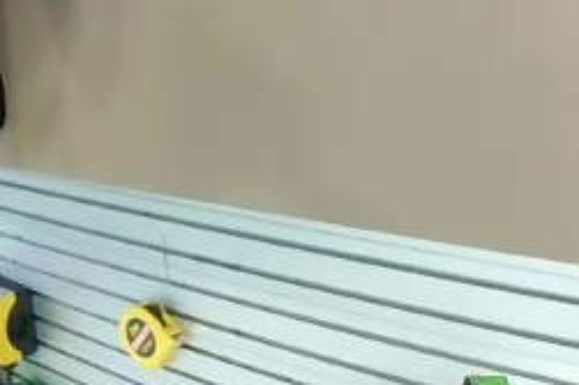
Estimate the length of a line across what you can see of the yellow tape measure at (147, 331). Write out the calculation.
True size ≈ 5.9 cm
Edges: (128, 312), (172, 356)
Apparent size = √((172 − 128)² + (356 − 312)²) = 62 px
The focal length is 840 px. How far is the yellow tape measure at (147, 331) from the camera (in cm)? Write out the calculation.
Distance from the camera = focal length × true size ÷ apparent size = 840 × 5.9 ÷ 62 = 79.9 cm
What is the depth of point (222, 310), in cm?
71.2
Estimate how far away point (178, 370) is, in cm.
77.1
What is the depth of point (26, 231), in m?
0.882
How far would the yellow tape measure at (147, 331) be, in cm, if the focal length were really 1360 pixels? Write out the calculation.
Distance from the camera = focal length × true size ÷ apparent size = 1360 × 5.9 ÷ 62 = 129.4 cm
